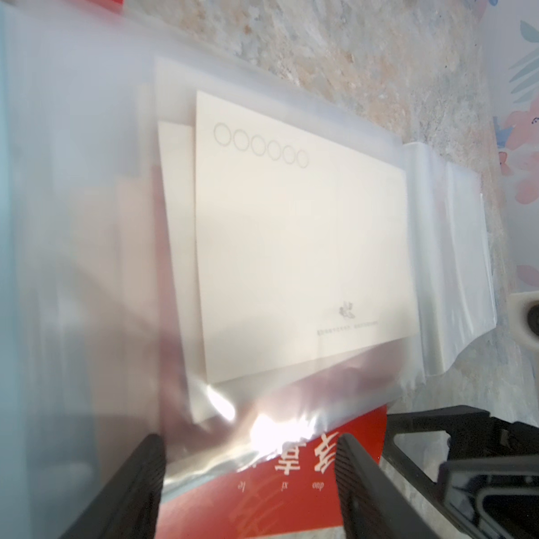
With pixel rows counted downward from the top edge, which has the larger row number, the cream card located at (306, 270) or the red card located at (279, 497)?
Answer:
the red card
If the photo is revealed on screen with an upward wipe, which of the red card located at (279, 497) or the cream card located at (306, 270) shows up first?
Answer:
the red card
